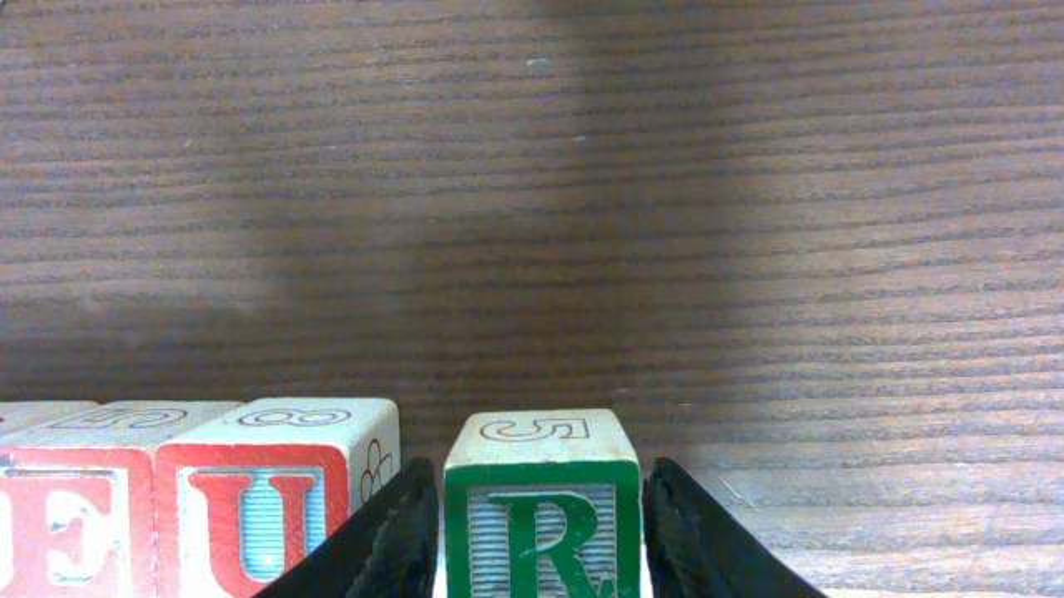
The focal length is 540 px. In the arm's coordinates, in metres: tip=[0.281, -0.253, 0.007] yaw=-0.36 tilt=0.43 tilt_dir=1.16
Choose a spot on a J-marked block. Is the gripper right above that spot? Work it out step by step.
J-marked block: at (541, 470)
Going straight down, the gripper lands at: (531, 490)
Gap right in the picture ≈ 0.001 m
Gap up in the picture ≈ 0.010 m
Picture right, in the arm's axes = (cos(yaw), sin(yaw)) = (cos(-0.36), sin(-0.36)) = (0.936, -0.352)
Picture up, in the arm's axes = (-sin(yaw), cos(yaw)) = (0.352, 0.936)
Move = gap right × picture right + gap up × picture up = 0.001 × (0.936, -0.352) + 0.010 × (0.352, 0.936) = (0.004, 0.009) m
Goal = tip + move = (0.281, -0.253) + (0.004, 0.009) = (0.285, -0.244) m
Distance to move = √(0.004² + 0.009²) = 0.010 m
Lined up (within 0.02 m)? 0.010 < 0.02, so yes
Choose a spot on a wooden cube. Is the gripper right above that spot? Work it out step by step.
Wooden cube: at (268, 475)
Going straight down, the gripper lands at: (531, 490)
Gap right in the picture ≈ -0.040 m
Gap up in the picture ≈ 0.007 m
Picture right, in the arm's axes = (cos(yaw), sin(yaw)) = (cos(-0.36), sin(-0.36)) = (0.936, -0.352)
Picture up, in the arm's axes = (-sin(yaw), cos(yaw)) = (0.352, 0.936)
Move = gap right × picture right + gap up × picture up = -0.040 × (0.936, -0.352) + 0.007 × (0.352, 0.936) = (-0.035, 0.021) m
Goal = tip + move = (0.281, -0.253) + (-0.035, 0.021) = (0.246, -0.232) m
Distance to move = √((-0.035)² + 0.021²) = 0.041 m
Lined up (within 0.02 m)? 0.041 ≥ 0.02, so no
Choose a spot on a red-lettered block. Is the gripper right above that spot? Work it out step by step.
Red-lettered block: at (75, 459)
Going straight down, the gripper lands at: (531, 490)
Gap right in the picture ≈ -0.070 m
Gap up in the picture ≈ 0.009 m
Picture right, in the arm's axes = (cos(yaw), sin(yaw)) = (cos(-0.36), sin(-0.36)) = (0.936, -0.352)
Picture up, in the arm's axes = (-sin(yaw), cos(yaw)) = (0.352, 0.936)
Move = gap right × picture right + gap up × picture up = -0.070 × (0.936, -0.352) + 0.009 × (0.352, 0.936) = (-0.062, 0.033) m
Goal = tip + move = (0.281, -0.253) + (-0.062, 0.033) = (0.219, -0.220) m
Distance to move = √((-0.062)² + 0.033²) = 0.070 m
Lined up (within 0.02 m)? 0.070 ≥ 0.02, so no
